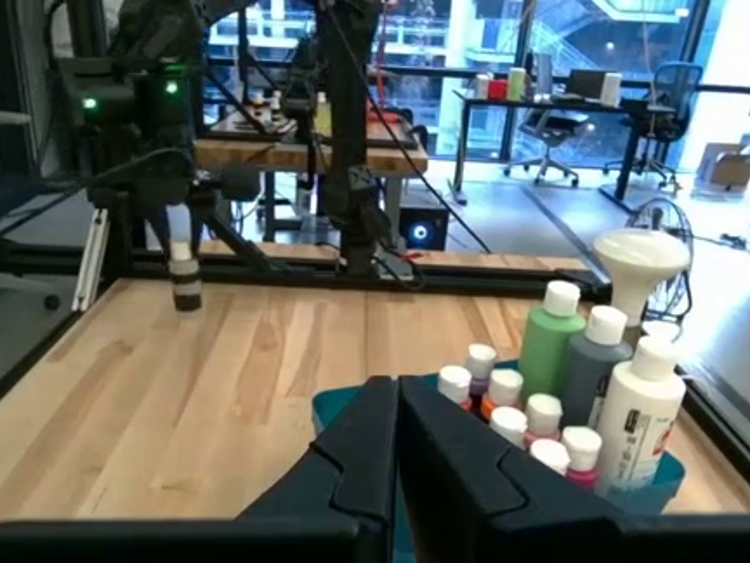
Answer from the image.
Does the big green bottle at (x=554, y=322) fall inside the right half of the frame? Yes
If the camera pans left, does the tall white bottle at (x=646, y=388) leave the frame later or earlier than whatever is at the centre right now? Earlier
